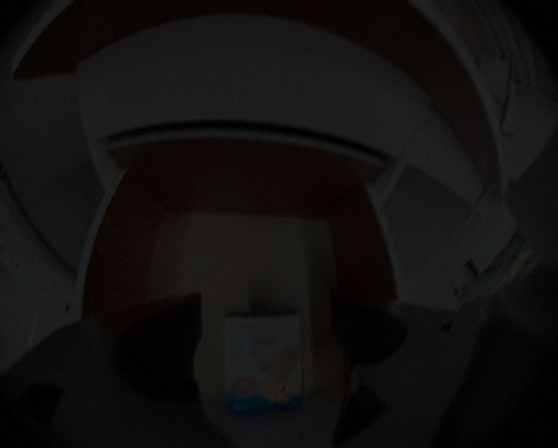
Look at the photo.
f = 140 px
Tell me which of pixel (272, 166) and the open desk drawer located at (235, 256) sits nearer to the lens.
Pixel (272, 166).
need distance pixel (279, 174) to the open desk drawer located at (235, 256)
About 12.1 cm.
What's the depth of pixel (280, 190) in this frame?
About 16.8 cm.
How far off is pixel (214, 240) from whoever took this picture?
About 18.9 cm.
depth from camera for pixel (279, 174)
About 14.3 cm.
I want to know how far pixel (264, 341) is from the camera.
About 13.5 cm.
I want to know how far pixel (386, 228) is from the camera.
About 13.2 cm.
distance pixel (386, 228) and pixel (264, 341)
About 18.4 cm.
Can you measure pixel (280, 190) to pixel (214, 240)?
About 11.5 cm.
